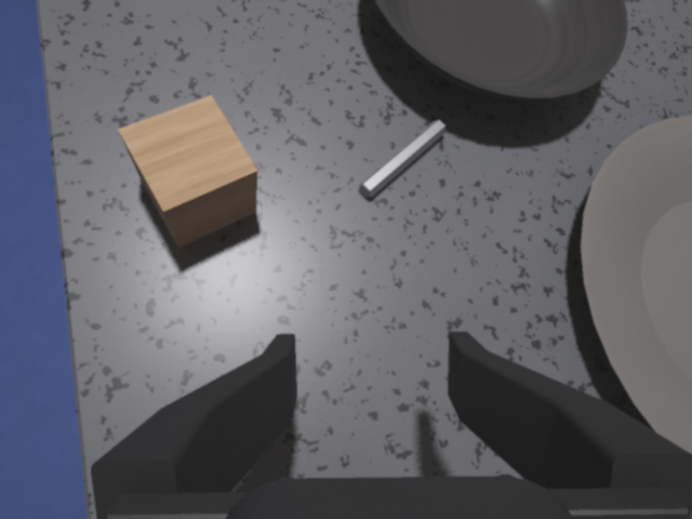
Query: hey which is further back, the point at (x=140, y=64) or the bowl located at (x=513, y=42)
Return JSON.
Result: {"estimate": "bowl located at (x=513, y=42)"}
Query: How much is the distance from the point at (x=177, y=141) to the point at (x=244, y=32) in cm? Return JSON.
Result: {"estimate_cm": 10.1}
Query: depth of the point at (x=244, y=32) relative to the block located at (x=193, y=169), how much more
Report lengths in cm. Return JSON.
Result: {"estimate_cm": 7.1}
Query: Depth estimate for the point at (x=63, y=133), please. Report lengths in cm. Return JSON.
Result: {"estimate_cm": 20.8}
